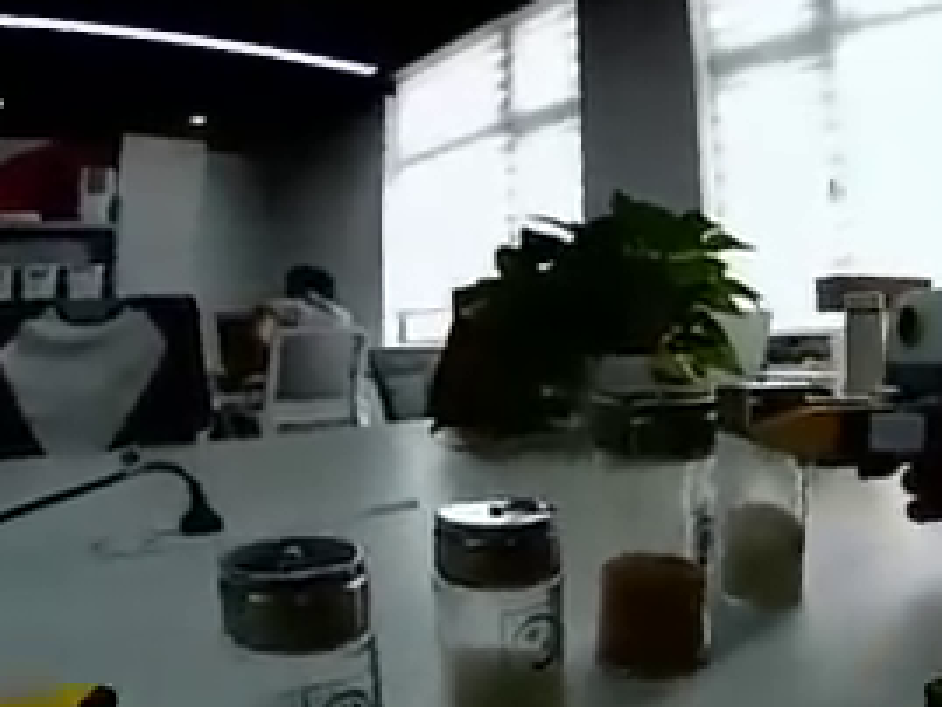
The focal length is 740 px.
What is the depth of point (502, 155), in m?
3.650
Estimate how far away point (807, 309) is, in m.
2.494
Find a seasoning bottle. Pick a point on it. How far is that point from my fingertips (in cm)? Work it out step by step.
Where the fingertips would meet: at (515, 656), depth ≈ 12.4 cm
Seasoning bottle: at (499, 593), depth ≈ 23.6 cm
Ahead = object depth - fingertip depth = 23.6 - 12.4 = 11.2 cm
Right of the fingertips ≈ -0.8 cm
Down from the fingertips ≈ 2.3 cm
Total distance = √(ahead² + right² + down²) = √(11.2² + (-0.8)² + 2.3²) = 11.5 cm
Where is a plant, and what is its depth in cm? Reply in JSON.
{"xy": [639, 285], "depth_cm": 100.1}
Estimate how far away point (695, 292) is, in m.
1.016
